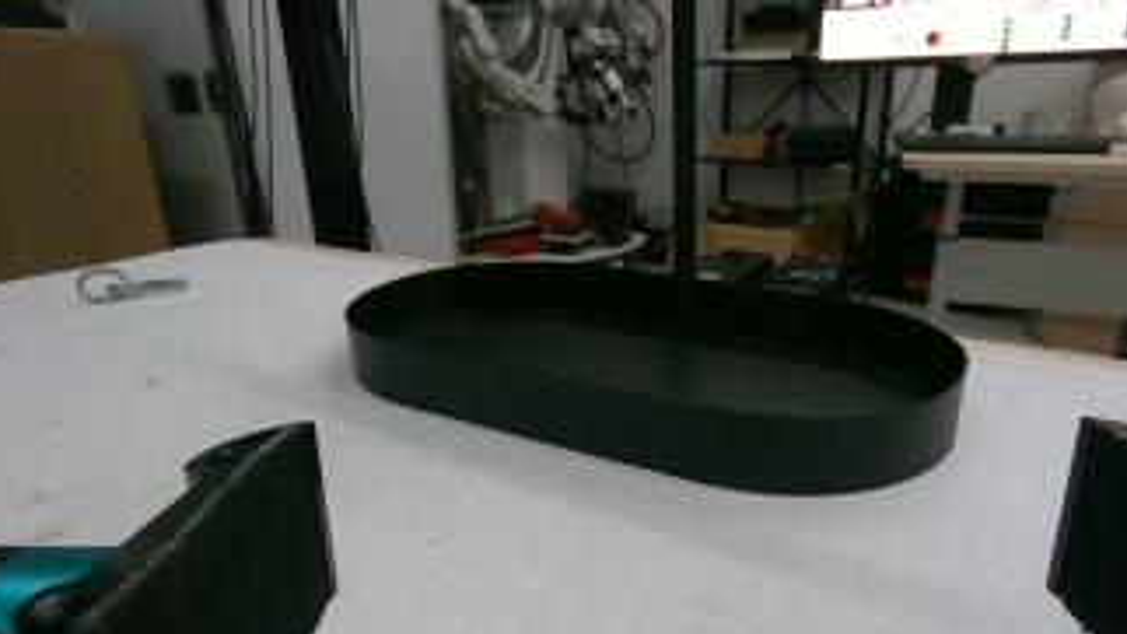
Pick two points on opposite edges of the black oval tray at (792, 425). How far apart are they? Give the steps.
True span ≈ 25.7 cm
Opposite edges: (352, 331), (958, 418)
Apparent span = √((958 − 352)² + (418 − 331)²) = 612 px
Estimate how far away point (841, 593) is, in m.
0.22
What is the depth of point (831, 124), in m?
2.99
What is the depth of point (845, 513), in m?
0.26
